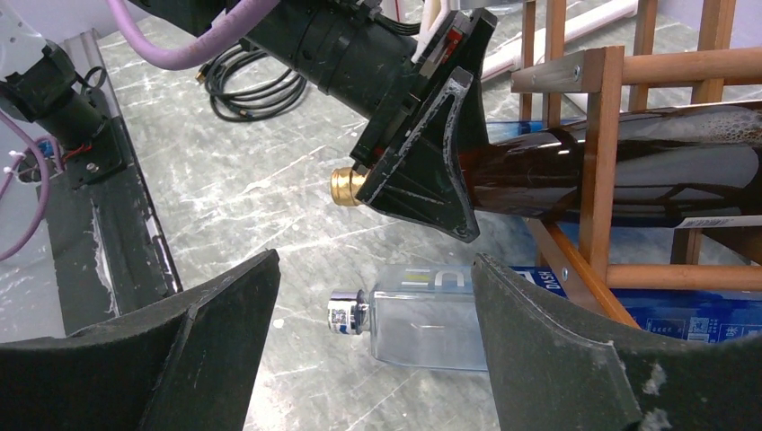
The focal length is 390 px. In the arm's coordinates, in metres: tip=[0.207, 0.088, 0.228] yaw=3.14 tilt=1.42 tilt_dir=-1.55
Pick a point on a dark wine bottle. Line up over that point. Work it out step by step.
Dark wine bottle: at (689, 148)
Where the gripper would land: (407, 348)
Gap right in the picture: about 0.169 m
Gap up in the picture: about 0.082 m
Picture right, in the arm's axes = (cos(yaw), sin(yaw)) = (cos(3.14), sin(3.14)) = (-1.000, 0.002)
Picture up, in the arm's axes = (-sin(yaw), cos(yaw)) = (-0.002, -1.000)
Move = gap right * picture right + gap up * picture up = 0.169 * (-1.000, 0.002) + 0.082 * (-0.002, -1.000) = (-0.169, -0.082) m
Target = tip + move = (0.207, 0.088) + (-0.169, -0.082) = (0.038, 0.006) m
Length of the move = sqrt((-0.169)^2 + (-0.082)^2) = 0.188 m
Lined up before the move (within 0.02 m)? 0.188 >= 0.02, so no
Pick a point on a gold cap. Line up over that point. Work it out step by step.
Gold cap: at (348, 180)
Where the gripper would land: (407, 348)
Gap right in the picture: about -0.035 m
Gap up in the picture: about 0.103 m
Picture right, in the arm's axes = (cos(yaw), sin(yaw)) = (cos(3.14), sin(3.14)) = (-1.000, 0.002)
Picture up, in the arm's axes = (-sin(yaw), cos(yaw)) = (-0.002, -1.000)
Move = gap right * picture right + gap up * picture up = -0.035 * (-1.000, 0.002) + 0.103 * (-0.002, -1.000) = (0.035, -0.103) m
Target = tip + move = (0.207, 0.088) + (0.035, -0.103) = (0.242, -0.015) m
Length of the move = sqrt(0.035^2 + (-0.103)^2) = 0.109 m
Lined up before the move (within 0.02 m)? 0.109 >= 0.02, so no
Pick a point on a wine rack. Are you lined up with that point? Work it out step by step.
Wine rack: at (594, 71)
Where the gripper would land: (407, 348)
Gap right in the picture: about 0.103 m
Gap up in the picture: about 0.090 m
Picture right, in the arm's axes = (cos(yaw), sin(yaw)) = (cos(3.14), sin(3.14)) = (-1.000, 0.002)
Picture up, in the arm's axes = (-sin(yaw), cos(yaw)) = (-0.002, -1.000)
Move = gap right * picture right + gap up * picture up = 0.103 * (-1.000, 0.002) + 0.090 * (-0.002, -1.000) = (-0.103, -0.090) m
Target = tip + move = (0.207, 0.088) + (-0.103, -0.090) = (0.104, -0.002) m
Length of the move = sqrt((-0.103)^2 + (-0.090)^2) = 0.137 m
Lined up (within 0.02 m)? 0.137 >= 0.02, so no
